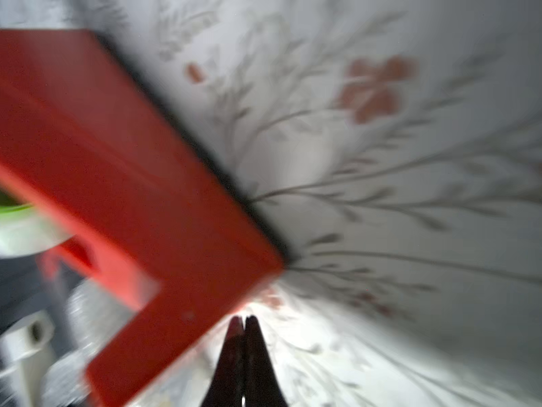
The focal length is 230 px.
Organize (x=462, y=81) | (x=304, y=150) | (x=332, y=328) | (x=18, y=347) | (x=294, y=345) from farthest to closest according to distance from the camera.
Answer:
(x=18, y=347) → (x=294, y=345) → (x=332, y=328) → (x=304, y=150) → (x=462, y=81)

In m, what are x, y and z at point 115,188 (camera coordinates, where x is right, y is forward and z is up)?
(-0.050, 0.069, 0.004)

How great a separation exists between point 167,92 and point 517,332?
4.76 inches

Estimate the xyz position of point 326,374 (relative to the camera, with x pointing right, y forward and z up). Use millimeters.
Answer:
(23, 101, -68)

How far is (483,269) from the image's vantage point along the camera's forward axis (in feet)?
0.170

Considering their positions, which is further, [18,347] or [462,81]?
[18,347]

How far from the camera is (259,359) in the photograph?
6.4 cm

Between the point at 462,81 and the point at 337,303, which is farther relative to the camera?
the point at 337,303

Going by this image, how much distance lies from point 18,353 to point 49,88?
0.895ft

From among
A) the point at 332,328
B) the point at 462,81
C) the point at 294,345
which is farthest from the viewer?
the point at 294,345

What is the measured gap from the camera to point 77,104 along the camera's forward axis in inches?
3.05

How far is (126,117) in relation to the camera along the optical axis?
0.084m

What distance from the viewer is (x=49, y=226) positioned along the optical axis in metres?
0.088

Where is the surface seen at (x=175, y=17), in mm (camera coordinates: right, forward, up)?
(-32, 72, 57)

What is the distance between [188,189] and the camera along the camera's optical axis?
0.265 ft

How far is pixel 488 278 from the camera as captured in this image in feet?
0.171

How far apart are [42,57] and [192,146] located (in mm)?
67

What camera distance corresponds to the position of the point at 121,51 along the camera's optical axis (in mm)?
97

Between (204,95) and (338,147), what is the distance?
0.050 m

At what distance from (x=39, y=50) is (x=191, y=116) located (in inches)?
2.66

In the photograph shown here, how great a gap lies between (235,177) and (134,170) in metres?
0.035

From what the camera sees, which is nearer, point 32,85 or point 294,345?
point 32,85

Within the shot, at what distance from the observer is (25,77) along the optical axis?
0.073 metres
